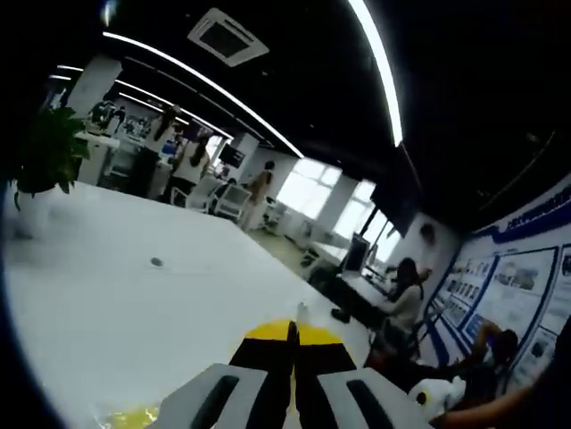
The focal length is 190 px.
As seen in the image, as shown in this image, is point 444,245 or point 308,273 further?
point 444,245

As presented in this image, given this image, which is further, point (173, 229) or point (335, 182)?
point (335, 182)

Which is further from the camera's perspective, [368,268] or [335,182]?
[335,182]

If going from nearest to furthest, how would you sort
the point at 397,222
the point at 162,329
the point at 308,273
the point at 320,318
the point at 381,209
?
the point at 162,329 → the point at 320,318 → the point at 381,209 → the point at 397,222 → the point at 308,273

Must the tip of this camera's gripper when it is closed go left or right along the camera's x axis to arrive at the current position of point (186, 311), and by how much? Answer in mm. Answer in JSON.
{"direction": "left", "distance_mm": 250}

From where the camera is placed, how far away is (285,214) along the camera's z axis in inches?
201.60

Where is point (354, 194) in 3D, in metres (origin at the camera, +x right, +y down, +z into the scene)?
(1.616, -1.065, 4.890)

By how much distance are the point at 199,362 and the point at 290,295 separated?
497 mm

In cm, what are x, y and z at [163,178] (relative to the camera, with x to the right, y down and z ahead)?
(-217.3, -91.6, 248.1)

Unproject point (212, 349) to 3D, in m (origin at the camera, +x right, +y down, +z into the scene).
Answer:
(-0.167, 0.236, 0.306)

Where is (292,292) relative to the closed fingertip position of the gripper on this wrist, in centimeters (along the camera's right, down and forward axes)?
(-0.9, 19.5, 64.0)

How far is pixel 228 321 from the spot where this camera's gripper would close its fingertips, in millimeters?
376

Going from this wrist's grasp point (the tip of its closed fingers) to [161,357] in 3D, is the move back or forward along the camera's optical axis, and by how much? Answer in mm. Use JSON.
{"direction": "forward", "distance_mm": 88}

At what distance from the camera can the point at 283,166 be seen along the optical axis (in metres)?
5.773

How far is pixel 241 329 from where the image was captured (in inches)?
16.31

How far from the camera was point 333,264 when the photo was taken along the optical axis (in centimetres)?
231.4

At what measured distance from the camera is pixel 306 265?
102.65 inches

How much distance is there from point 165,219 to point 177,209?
22.1 centimetres

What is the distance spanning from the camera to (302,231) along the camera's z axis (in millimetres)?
5133

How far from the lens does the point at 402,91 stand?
1404 millimetres

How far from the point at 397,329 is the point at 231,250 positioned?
1.541 metres

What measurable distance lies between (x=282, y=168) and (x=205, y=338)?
591.7cm

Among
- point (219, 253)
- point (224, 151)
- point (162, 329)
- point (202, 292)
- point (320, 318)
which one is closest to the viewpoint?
point (162, 329)

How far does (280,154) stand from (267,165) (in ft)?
9.024

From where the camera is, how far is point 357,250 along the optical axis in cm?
102.8

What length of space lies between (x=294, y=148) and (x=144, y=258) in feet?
17.829

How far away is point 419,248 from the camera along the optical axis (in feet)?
12.508
